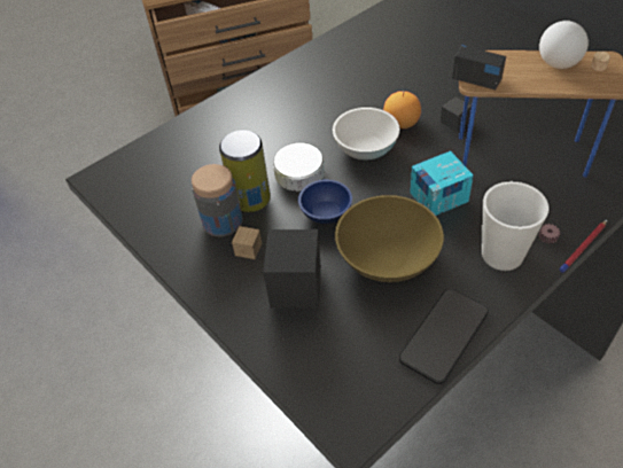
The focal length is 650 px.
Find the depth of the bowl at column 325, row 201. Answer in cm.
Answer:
105.5 centimetres
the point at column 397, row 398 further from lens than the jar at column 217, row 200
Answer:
No
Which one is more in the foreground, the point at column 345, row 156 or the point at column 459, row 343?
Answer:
The point at column 459, row 343
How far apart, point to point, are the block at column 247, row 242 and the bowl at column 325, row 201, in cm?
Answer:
15.9 centimetres
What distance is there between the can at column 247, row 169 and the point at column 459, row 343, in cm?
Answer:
39.9 centimetres
